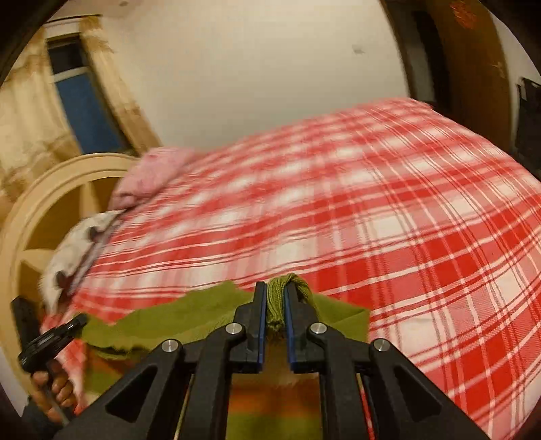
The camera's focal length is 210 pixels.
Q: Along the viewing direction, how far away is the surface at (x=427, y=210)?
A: around 27.2 centimetres
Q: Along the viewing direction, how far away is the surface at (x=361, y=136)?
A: around 58.9 centimetres
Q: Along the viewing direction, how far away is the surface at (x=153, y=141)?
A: around 142.4 centimetres
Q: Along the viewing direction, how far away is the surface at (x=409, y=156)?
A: around 40.4 centimetres
